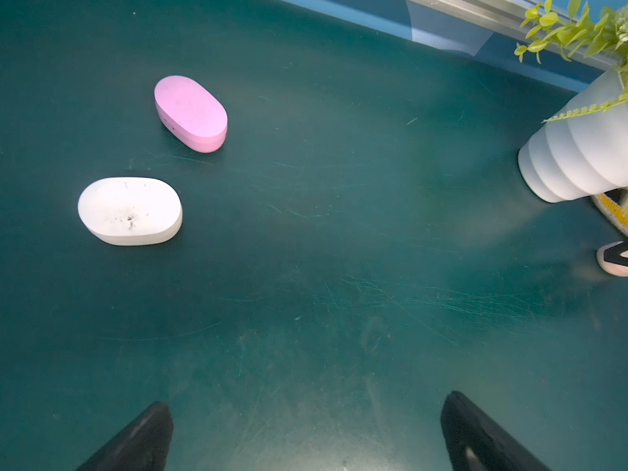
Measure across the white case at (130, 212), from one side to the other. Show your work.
Actual size: about 4.4 cm
Edge pixels: (130, 177), (130, 245)
Apparent size = 245 - 177 = 68 px
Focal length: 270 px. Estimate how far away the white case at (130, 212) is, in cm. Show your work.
Distance from the camera = focal length * actual size / apparent size = 270 * 4.4 / 68 = 17.5 cm
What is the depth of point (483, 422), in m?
0.075
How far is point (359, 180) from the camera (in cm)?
28.3
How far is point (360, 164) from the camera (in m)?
0.290
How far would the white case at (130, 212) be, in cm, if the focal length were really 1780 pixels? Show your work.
Distance from the camera = focal length * actual size / apparent size = 1780 * 4.4 / 68 = 115.2 cm
